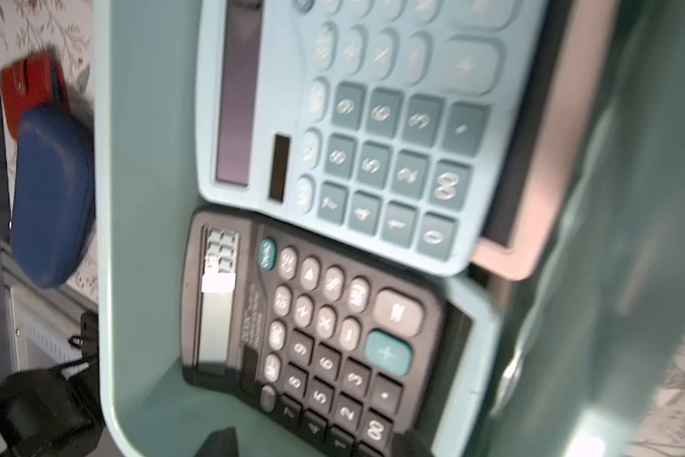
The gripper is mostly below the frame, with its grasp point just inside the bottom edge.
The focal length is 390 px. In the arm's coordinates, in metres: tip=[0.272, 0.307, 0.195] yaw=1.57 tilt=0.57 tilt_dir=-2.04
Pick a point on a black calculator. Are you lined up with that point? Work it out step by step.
Black calculator: pixel (312, 330)
Where the gripper would land: (426, 306)
Gap right in the image: about -0.061 m
Gap up in the image: about -0.027 m
Image right, in the arm's axes = (cos(yaw), sin(yaw)) = (cos(1.57), sin(1.57)) = (0.001, 1.000)
Image up, in the arm's axes = (-sin(yaw), cos(yaw)) = (-1.000, 0.001)
Move = gap right * image right + gap up * image up = -0.061 * (0.001, 1.000) + (-0.027) * (-1.000, 0.001) = (0.027, -0.061) m
Goal = tip + move = (0.272, 0.307) + (0.027, -0.061) = (0.299, 0.246) m
Distance to move = sqrt(0.027^2 + (-0.061)^2) = 0.067 m
Lined up (within 0.02 m)? 0.067 >= 0.02, so no
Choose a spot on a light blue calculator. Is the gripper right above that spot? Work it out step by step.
Light blue calculator: pixel (366, 48)
Where the gripper would land: (426, 306)
Gap right in the image: about -0.032 m
Gap up in the image: about 0.106 m
Image right, in the arm's axes = (cos(yaw), sin(yaw)) = (cos(1.57), sin(1.57)) = (0.001, 1.000)
Image up, in the arm's axes = (-sin(yaw), cos(yaw)) = (-1.000, 0.001)
Move = gap right * image right + gap up * image up = -0.032 * (0.001, 1.000) + 0.106 * (-1.000, 0.001) = (-0.106, -0.032) m
Goal = tip + move = (0.272, 0.307) + (-0.106, -0.032) = (0.166, 0.275) m
Distance to move = sqrt((-0.106)^2 + (-0.032)^2) = 0.111 m
Lined up (within 0.02 m)? 0.111 >= 0.02, so no
